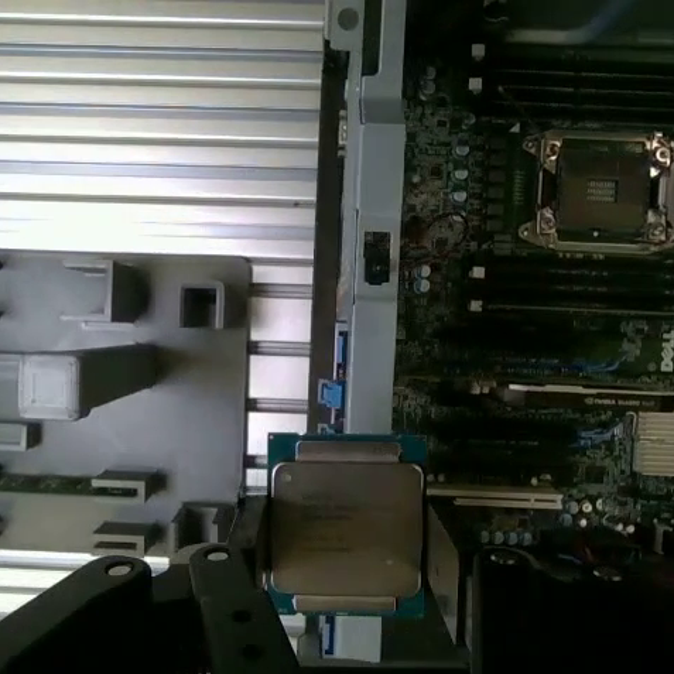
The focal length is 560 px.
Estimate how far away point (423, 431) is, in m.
0.362
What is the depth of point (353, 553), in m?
0.156
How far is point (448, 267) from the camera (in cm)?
35.7
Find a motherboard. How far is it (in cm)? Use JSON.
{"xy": [539, 262], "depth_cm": 35.5}
